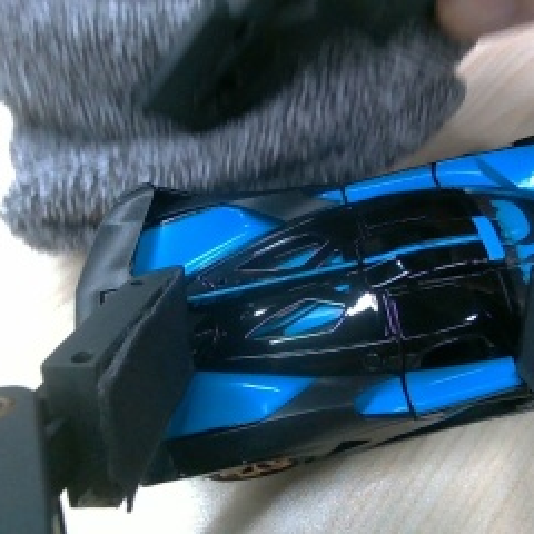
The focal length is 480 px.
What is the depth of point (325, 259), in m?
0.111
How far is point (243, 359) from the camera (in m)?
0.099
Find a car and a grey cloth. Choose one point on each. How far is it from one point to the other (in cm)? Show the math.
Car: pixel (357, 281), depth: about 10.8 cm
Grey cloth: pixel (72, 50), depth: about 11.6 cm
Difference in the image plane: about 8.8 cm
Depth difference = 11.6 - 10.8 = 0.8 cm
Total distance = sqrt(difference in the image plane^2 + depth difference^2) = sqrt(8.8^2 + 0.8^2) = 8.8 cm
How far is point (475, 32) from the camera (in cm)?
11.1
